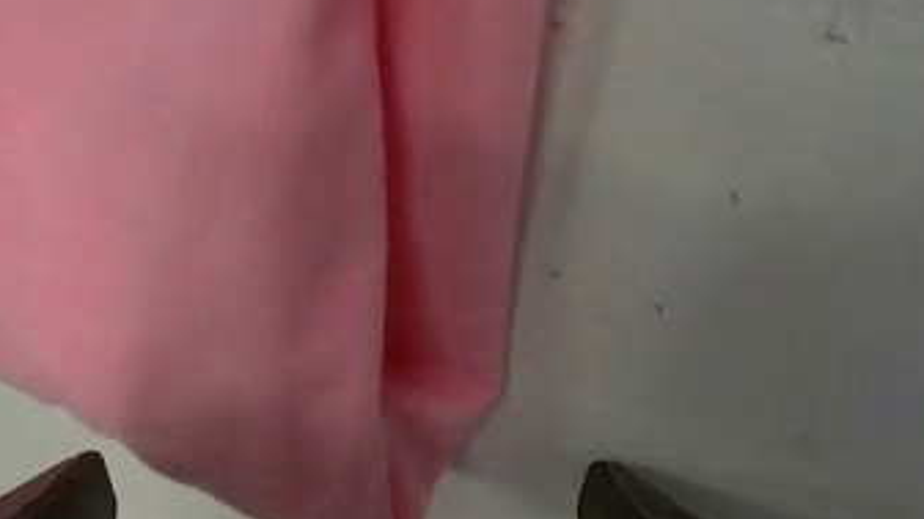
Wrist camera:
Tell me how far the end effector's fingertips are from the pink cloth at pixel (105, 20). Measured at the fingertips, my distance to the pink cloth is 0.069 m.
